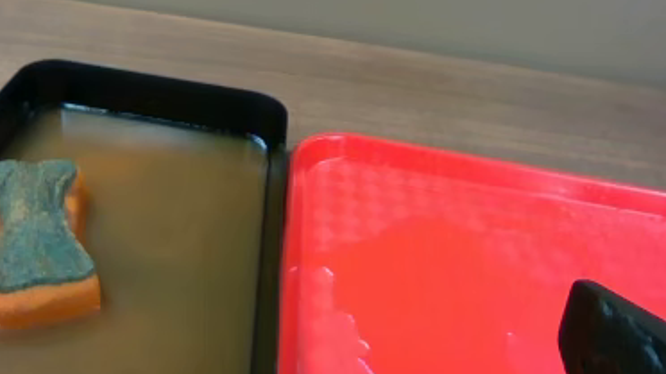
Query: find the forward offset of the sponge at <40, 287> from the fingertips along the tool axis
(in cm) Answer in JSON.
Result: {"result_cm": 12.7}
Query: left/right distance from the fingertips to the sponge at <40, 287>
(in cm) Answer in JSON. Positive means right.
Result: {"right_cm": -10.4}
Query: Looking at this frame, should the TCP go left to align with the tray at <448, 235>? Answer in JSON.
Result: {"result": false}
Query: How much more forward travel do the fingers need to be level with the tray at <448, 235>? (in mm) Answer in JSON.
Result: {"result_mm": 232}
